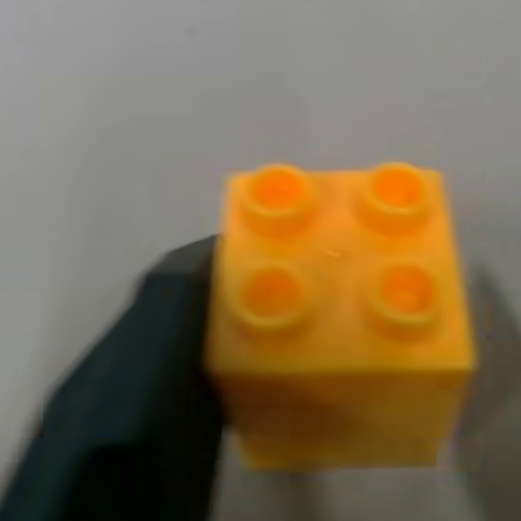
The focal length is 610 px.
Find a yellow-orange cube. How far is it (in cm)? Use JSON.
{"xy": [340, 351], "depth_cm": 7.5}
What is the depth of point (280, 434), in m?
0.088
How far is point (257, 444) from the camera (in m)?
0.091
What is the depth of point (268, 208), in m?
0.088
